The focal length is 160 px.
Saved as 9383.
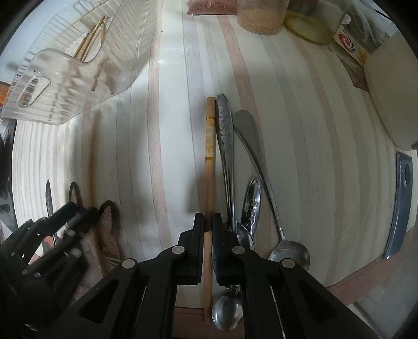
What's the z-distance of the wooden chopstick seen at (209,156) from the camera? Approximately 0.125 meters.
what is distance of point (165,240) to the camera Close to 0.132 meters.
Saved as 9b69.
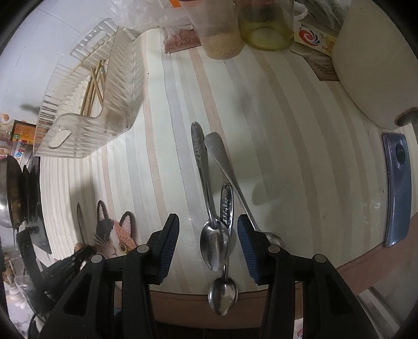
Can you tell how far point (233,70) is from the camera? Around 0.171 meters.
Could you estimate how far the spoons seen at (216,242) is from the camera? It's 0.162 meters away.
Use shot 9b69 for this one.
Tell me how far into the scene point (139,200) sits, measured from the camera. Roughly 0.197 meters from the viewpoint.
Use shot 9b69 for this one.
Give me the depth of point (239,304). I'd say 0.155 meters.
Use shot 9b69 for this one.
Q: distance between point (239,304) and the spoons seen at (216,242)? 0.097 meters
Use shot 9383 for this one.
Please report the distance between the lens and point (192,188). Roughly 0.129 meters.
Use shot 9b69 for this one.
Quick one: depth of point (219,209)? Depth: 0.168 meters.
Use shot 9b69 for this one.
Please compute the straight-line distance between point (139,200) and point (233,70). roughly 0.209 meters
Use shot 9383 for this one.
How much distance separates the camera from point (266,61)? 0.123 meters, roughly.
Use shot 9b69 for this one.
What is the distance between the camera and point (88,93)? That's 0.248 meters.
